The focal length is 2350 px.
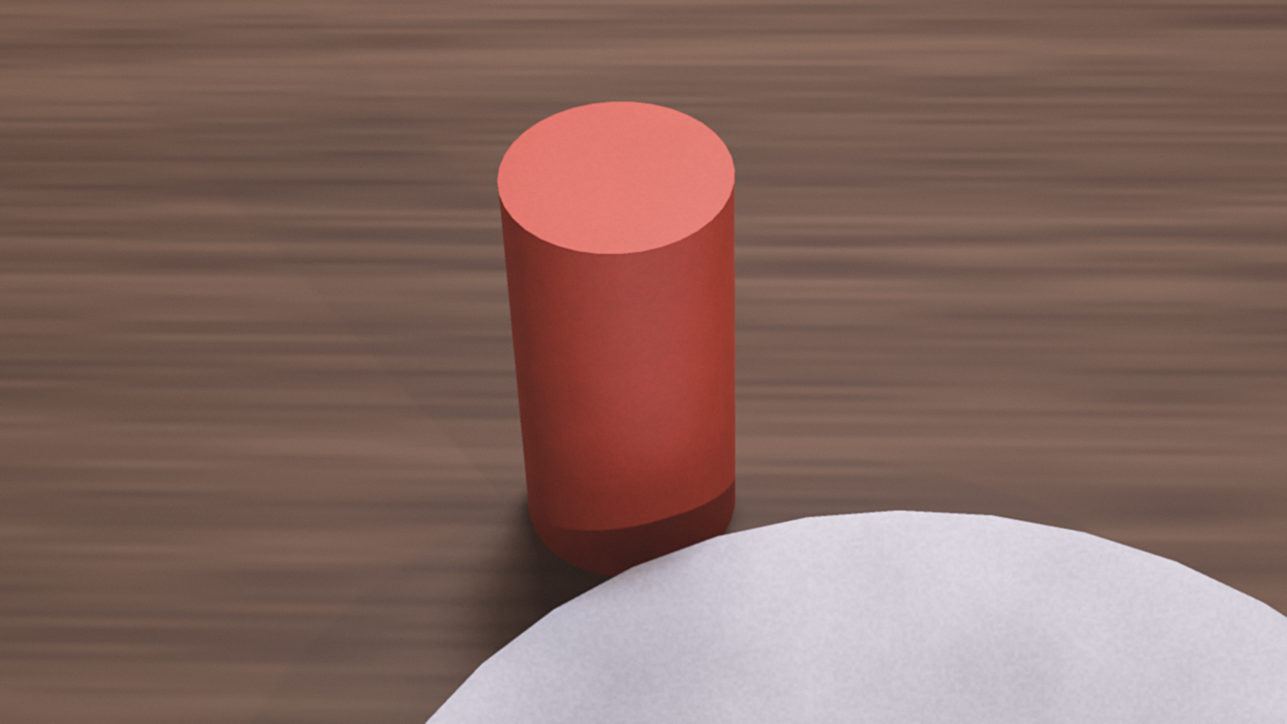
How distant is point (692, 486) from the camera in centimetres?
34.4

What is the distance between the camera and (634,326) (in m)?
0.317

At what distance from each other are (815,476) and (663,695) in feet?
0.191

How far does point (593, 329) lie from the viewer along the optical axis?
318 millimetres

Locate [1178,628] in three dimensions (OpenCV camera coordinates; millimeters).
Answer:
(74, 37, 323)

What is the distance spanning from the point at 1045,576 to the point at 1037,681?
0.60 inches

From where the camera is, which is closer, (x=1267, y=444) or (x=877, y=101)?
(x=1267, y=444)

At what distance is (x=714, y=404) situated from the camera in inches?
13.25

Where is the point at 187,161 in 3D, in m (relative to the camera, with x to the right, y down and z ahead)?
(-0.083, -0.036, 0.427)

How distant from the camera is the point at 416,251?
1.337 ft

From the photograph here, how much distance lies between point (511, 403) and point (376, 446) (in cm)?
2.3

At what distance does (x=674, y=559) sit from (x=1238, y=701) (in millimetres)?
79

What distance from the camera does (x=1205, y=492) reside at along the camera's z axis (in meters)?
0.362

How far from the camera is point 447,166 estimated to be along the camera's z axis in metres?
0.424

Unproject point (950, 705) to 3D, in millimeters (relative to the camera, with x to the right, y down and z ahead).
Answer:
(42, 47, 325)

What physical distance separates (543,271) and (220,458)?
8.4 centimetres

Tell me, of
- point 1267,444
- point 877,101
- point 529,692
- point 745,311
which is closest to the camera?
point 529,692

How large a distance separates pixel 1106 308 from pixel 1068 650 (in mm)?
85

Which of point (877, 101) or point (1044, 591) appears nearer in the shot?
point (1044, 591)

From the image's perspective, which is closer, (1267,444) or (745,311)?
(1267,444)

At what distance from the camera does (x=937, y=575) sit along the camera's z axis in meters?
0.332

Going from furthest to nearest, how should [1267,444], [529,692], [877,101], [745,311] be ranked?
[877,101]
[745,311]
[1267,444]
[529,692]

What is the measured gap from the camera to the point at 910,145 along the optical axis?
0.424 metres
